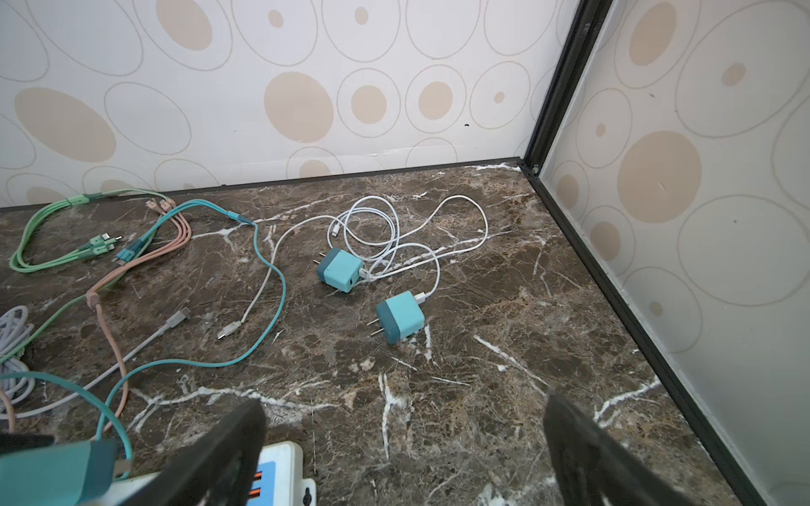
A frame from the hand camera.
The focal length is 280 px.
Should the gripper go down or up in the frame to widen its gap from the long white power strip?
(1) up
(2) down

(1)

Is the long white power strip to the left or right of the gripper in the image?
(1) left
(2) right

(1)

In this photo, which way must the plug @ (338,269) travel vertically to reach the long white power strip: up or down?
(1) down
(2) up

(1)

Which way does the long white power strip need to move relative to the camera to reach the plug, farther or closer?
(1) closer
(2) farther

(2)

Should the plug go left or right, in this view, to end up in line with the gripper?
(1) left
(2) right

(2)

